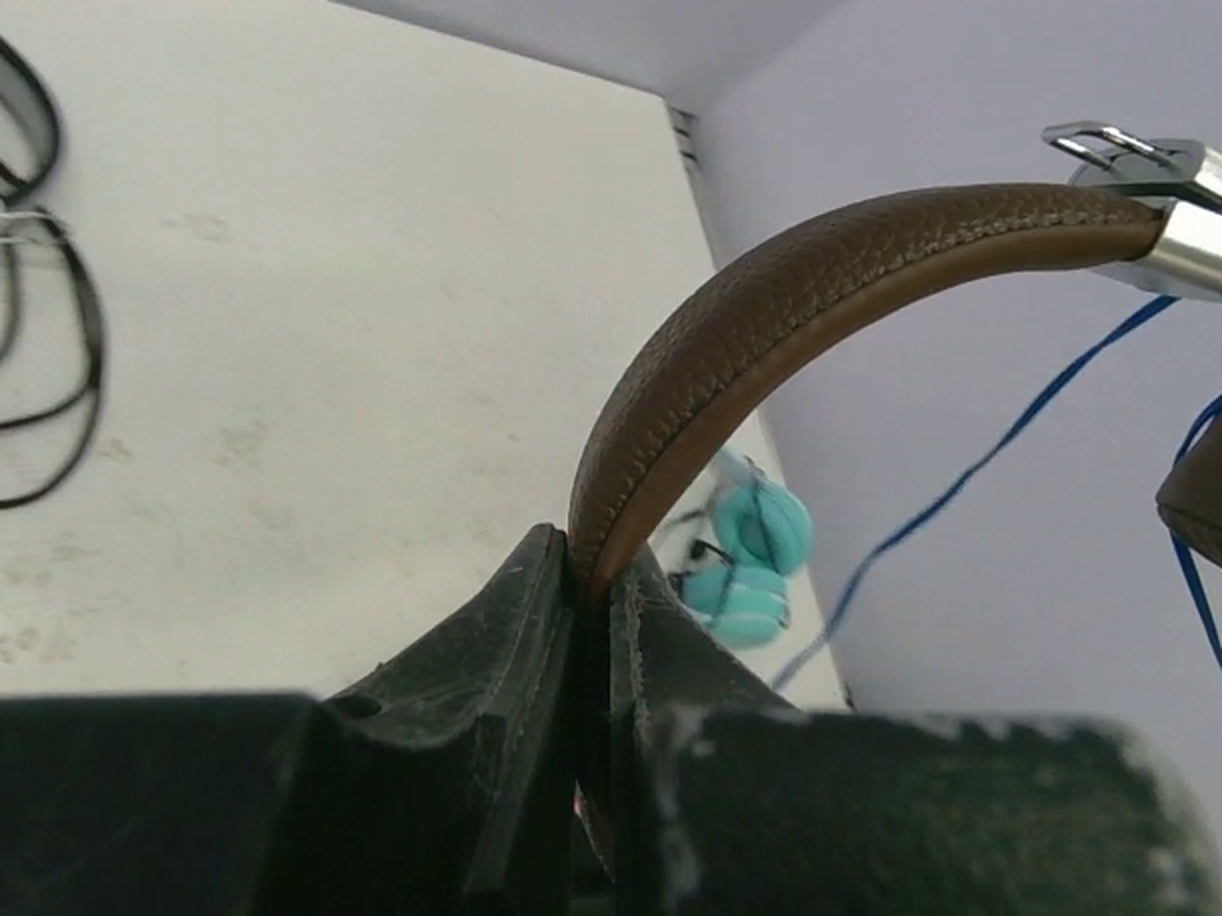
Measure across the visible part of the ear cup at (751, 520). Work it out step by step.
Physical size ≈ 8.9 cm
Edge pixels: (712, 507), (811, 540)
Size in pixels = sqrt((811 - 712)^2 + (540 - 507)^2) = 104 px
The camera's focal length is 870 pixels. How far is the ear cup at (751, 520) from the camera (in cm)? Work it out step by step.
Depth = focal length * physical size / size in pixels = 870 * 8.9 / 104 = 74.5 cm
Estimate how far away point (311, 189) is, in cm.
60.9
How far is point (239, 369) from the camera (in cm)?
53.5
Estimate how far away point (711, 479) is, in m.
0.789
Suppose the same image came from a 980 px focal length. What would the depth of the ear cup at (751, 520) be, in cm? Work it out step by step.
Depth = focal length * physical size / size in pixels = 980 * 8.9 / 104 = 83.9 cm
